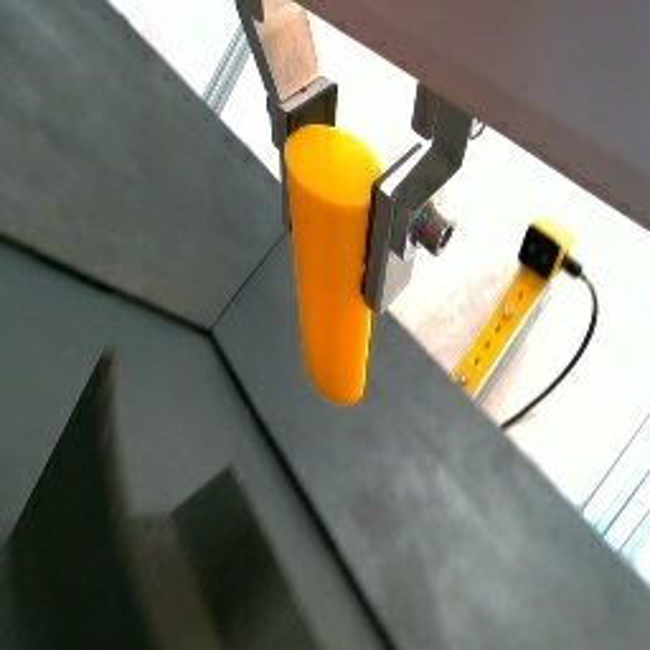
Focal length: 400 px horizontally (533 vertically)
The yellow tape measure at (514, 300) has a depth from the camera of 47.9 cm.
Of the two, point (209, 387) and point (460, 214), the farther is point (460, 214).
The depth of point (44, 331) is 26.9 cm.
Point (242, 290) has a depth from the camera of 50.7 cm.
From the viewpoint of this photo, point (115, 85) is 38.1 cm away.
Of point (623, 412) and point (613, 610), nearest the camera position is point (613, 610).
distance from the yellow tape measure at (514, 300) to point (44, 331) is roughly 47.4 cm
